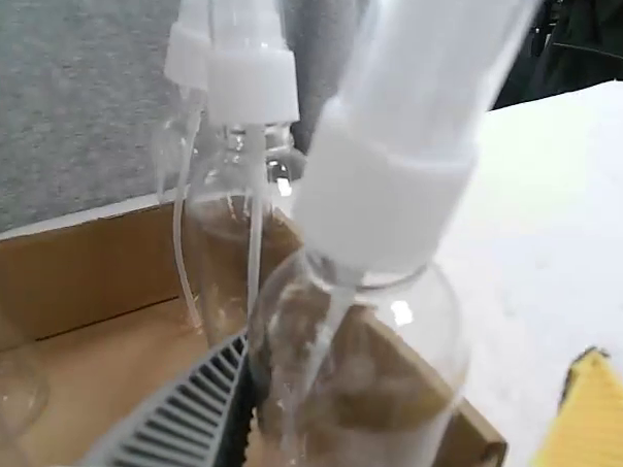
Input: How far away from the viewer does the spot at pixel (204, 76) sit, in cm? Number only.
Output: 14.9
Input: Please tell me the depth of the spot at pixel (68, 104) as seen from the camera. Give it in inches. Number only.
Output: 10.6
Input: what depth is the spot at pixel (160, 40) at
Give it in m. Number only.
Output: 0.280
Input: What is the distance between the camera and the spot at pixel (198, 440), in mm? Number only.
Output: 82
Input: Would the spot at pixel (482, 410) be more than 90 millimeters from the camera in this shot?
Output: yes
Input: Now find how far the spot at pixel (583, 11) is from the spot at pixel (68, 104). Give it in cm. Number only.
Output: 148.5
